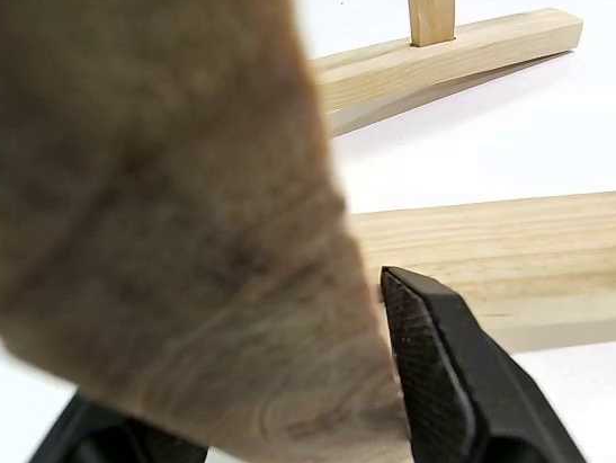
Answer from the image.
The actual distance between the spot at pixel (404, 94) and the crossbar at pixel (451, 55) is close to 3.9 cm.
The z-distance from the camera to the crossbar at pixel (451, 55) is 24.2 cm.
Looking at the spot at pixel (380, 119) and the spot at pixel (36, 46), what sits nearer the lens is the spot at pixel (36, 46).
